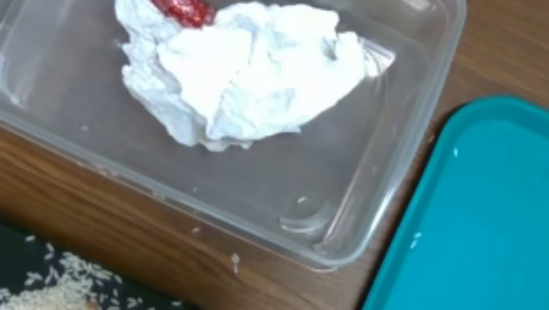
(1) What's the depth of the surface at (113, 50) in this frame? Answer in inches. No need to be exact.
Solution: 17 in
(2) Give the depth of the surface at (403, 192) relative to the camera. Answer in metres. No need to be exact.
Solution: 0.43 m
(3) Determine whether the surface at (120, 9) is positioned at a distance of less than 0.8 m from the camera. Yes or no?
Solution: Yes
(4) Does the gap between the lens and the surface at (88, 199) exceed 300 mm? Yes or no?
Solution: Yes
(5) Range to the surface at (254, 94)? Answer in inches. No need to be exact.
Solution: 16 in
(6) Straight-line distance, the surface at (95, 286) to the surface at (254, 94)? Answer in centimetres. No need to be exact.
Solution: 18 cm
